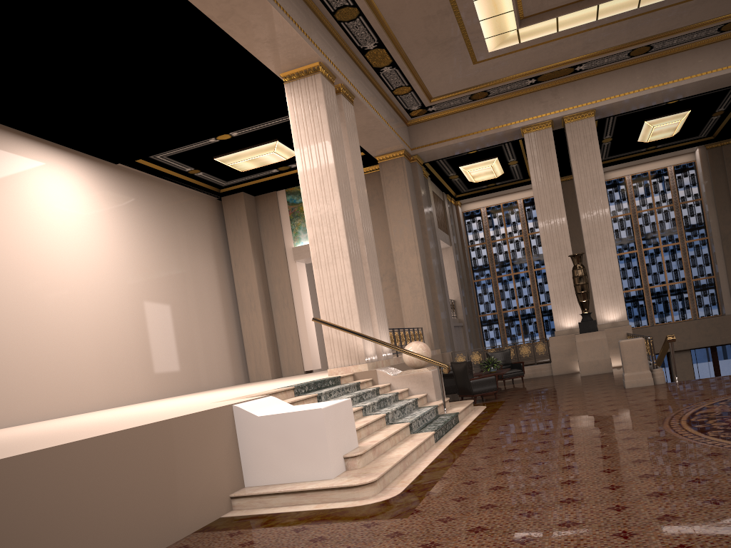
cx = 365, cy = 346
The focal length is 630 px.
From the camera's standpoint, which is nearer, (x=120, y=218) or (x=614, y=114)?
(x=120, y=218)

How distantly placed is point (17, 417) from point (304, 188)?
20.6 feet

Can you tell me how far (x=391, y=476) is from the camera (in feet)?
19.8

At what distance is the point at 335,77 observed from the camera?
37.7 feet

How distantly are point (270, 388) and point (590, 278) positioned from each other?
991 centimetres

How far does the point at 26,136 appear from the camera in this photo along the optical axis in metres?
11.8

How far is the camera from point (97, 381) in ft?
41.2

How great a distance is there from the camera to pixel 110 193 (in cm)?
1381

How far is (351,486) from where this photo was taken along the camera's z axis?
5.45 meters

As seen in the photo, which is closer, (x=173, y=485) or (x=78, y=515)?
(x=78, y=515)

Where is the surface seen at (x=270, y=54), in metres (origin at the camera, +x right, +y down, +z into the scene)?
(-1.55, -4.78, 10.32)

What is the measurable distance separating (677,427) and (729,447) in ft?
4.18

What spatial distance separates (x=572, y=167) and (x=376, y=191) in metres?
5.12

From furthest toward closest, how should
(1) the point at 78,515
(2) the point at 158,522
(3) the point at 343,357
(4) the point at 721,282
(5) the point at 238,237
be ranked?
(4) the point at 721,282 > (5) the point at 238,237 > (3) the point at 343,357 > (2) the point at 158,522 > (1) the point at 78,515

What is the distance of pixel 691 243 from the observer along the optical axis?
21556 mm

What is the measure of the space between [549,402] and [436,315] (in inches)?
274

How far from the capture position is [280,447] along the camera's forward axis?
5.97m

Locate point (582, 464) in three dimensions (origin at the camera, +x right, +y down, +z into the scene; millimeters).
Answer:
(1888, 1031, 5463)

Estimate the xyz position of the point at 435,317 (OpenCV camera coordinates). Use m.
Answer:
(1.87, -0.76, 16.93)

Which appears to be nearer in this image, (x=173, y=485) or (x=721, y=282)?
(x=173, y=485)

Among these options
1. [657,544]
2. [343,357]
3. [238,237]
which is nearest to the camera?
[657,544]

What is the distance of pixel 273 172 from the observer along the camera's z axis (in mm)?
16986

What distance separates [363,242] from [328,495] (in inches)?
279
